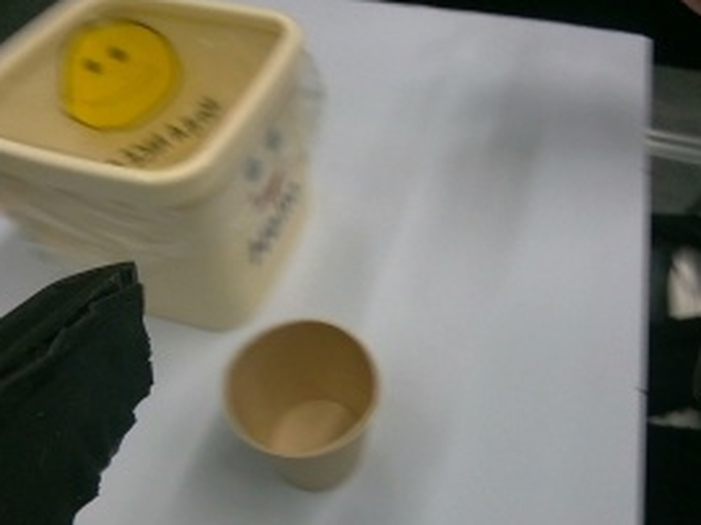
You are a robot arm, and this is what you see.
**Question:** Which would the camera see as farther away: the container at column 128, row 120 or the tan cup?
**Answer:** The container

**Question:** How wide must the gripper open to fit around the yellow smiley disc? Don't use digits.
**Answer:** Seventy-seven millimetres

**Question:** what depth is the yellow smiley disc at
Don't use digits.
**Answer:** Three hundred eighty-nine millimetres

